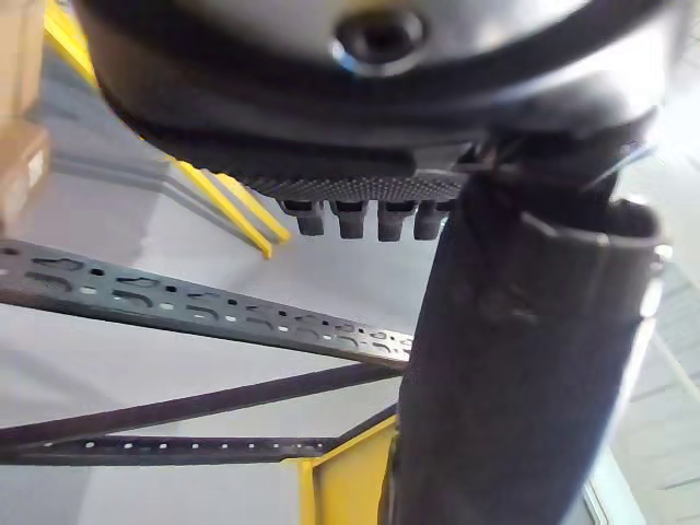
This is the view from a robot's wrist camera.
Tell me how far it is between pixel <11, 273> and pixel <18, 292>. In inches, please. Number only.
0.7
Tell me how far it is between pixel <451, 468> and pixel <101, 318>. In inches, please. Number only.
13.0
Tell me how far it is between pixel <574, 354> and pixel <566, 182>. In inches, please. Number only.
1.0
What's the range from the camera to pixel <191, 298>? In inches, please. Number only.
13.0
